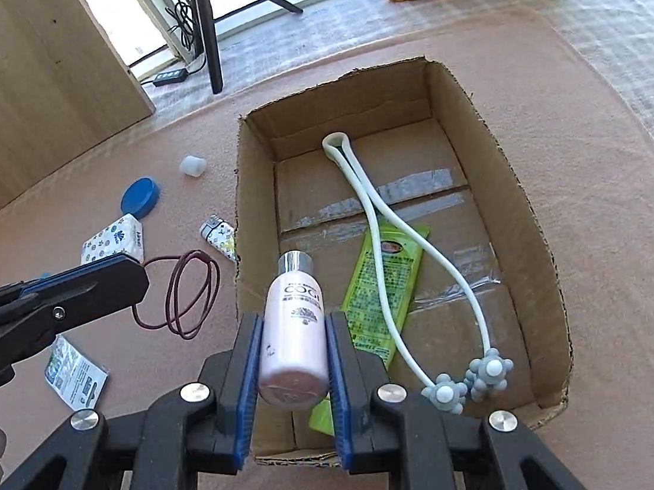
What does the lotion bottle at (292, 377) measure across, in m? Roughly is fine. About 0.02 m.
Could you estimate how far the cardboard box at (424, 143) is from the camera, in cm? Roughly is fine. The depth is 28 cm.
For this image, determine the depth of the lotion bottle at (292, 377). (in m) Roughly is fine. Its depth is about 0.09 m.
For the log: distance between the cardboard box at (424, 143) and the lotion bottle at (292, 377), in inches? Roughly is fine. Approximately 9 in.
